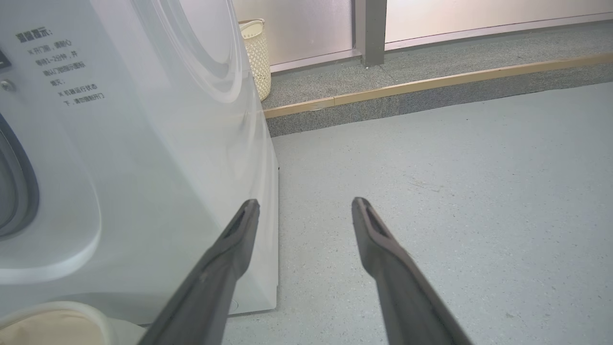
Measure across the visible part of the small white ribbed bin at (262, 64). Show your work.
Physical size ≈ 24.5 cm
Opposite edges: (251, 20), (269, 92)
Size in pixels = √((269 − 251)² + (92 − 20)²) = 74 px
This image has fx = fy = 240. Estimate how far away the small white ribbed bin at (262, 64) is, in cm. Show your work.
Depth = focal length × physical size ÷ size in pixels = 240 × 24.5 ÷ 74 = 79.5 cm
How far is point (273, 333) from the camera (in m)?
0.425
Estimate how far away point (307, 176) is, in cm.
73.5
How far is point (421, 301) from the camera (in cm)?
6.2
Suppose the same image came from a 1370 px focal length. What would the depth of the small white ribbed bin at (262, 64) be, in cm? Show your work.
Depth = focal length × physical size ÷ size in pixels = 1370 × 24.5 ÷ 74 = 453.6 cm
